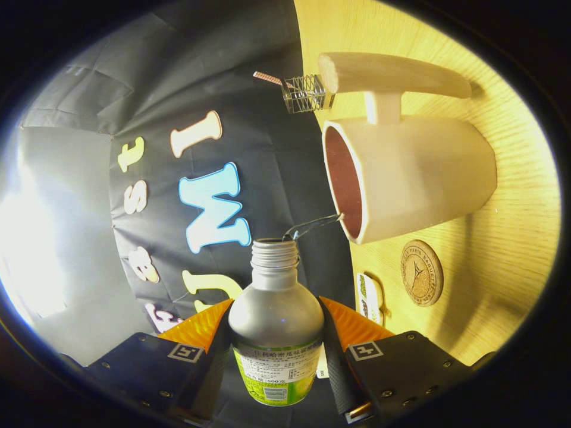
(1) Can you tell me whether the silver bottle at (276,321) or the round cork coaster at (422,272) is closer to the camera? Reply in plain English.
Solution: Out of the silver bottle at (276,321) and the round cork coaster at (422,272), closest to the camera is the silver bottle.
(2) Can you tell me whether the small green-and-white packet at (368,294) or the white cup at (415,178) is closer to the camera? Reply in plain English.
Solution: Out of the small green-and-white packet at (368,294) and the white cup at (415,178), closest to the camera is the white cup.
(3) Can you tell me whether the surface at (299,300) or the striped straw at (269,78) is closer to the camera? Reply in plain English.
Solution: Out of the surface at (299,300) and the striped straw at (269,78), closest to the camera is the surface at (299,300).
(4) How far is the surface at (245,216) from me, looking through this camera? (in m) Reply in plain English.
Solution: The surface at (245,216) is at a depth of 0.674 m.
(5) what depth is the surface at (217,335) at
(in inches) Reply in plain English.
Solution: The estimated depth of the surface at (217,335) from the camera is 3.3 in.
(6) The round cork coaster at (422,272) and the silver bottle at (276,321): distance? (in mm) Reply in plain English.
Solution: The distance of the round cork coaster at (422,272) from the silver bottle at (276,321) is about 165 mm.
